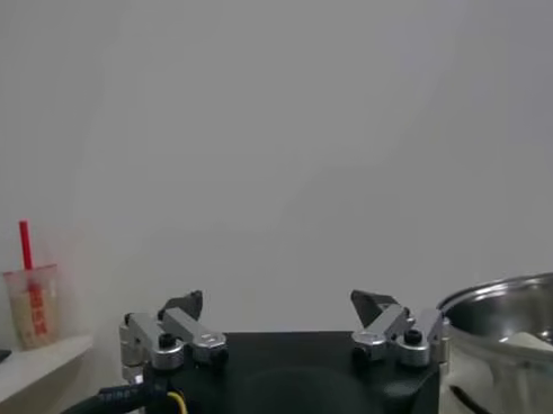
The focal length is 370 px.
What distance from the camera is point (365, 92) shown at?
0.662 m

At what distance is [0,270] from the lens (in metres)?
0.702

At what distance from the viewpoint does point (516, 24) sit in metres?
0.646

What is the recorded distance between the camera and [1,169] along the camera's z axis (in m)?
0.706

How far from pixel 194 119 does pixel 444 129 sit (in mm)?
444

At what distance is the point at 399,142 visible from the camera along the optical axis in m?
0.656

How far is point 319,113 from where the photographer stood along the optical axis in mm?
666

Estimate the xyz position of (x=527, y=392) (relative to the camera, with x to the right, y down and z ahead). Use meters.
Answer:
(0.188, 0.139, 0.283)

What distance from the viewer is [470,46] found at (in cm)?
65.1

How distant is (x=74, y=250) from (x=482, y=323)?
2.243 ft

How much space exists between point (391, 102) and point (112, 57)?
528mm

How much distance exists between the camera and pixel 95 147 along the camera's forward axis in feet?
2.273

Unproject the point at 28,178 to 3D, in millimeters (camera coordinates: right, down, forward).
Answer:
(-489, -56, 701)

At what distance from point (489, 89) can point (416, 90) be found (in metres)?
0.121

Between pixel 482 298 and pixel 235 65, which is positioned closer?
pixel 482 298

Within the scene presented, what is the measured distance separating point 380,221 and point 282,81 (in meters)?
0.304

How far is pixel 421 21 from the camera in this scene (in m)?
0.658

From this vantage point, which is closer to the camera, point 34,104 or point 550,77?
point 550,77

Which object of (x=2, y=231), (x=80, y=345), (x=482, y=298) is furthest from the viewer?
(x=2, y=231)

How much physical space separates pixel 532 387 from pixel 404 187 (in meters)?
0.411

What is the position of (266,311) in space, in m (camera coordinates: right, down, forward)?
(-0.019, 0.187, 0.662)

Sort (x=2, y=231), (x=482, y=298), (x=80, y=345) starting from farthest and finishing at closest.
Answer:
(x=2, y=231)
(x=80, y=345)
(x=482, y=298)

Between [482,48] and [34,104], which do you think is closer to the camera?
[482,48]
